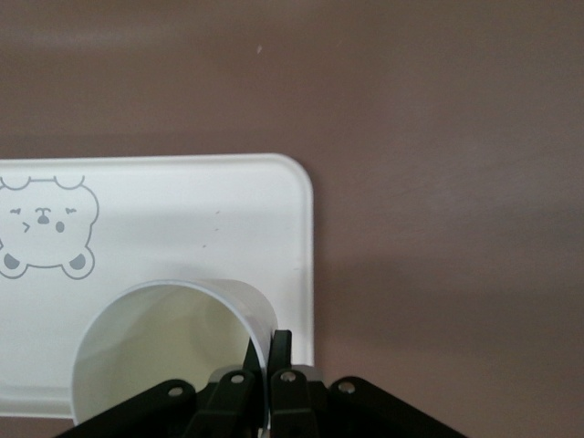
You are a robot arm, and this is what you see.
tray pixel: (182,219)
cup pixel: (163,351)
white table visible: 0
